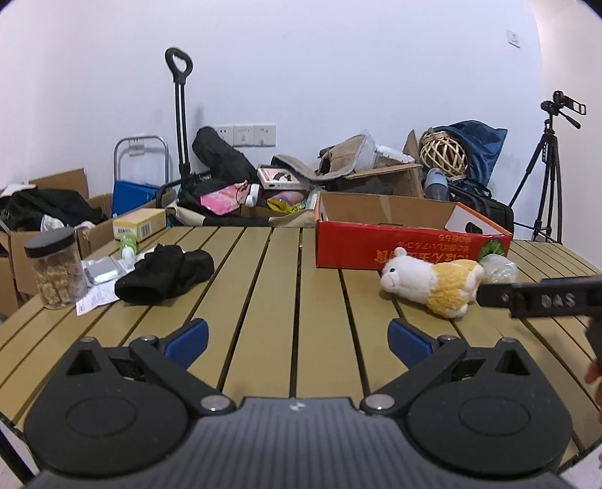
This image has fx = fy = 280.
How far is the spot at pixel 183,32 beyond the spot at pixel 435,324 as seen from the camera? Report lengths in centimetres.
58.4
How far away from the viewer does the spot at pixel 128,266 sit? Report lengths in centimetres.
39.1
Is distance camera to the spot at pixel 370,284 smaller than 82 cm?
yes
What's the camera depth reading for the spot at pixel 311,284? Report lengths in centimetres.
37.2
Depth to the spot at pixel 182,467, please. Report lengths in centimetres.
3.7
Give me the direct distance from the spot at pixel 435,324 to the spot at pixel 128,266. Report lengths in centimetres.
44.4
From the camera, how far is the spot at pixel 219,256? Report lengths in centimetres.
45.1
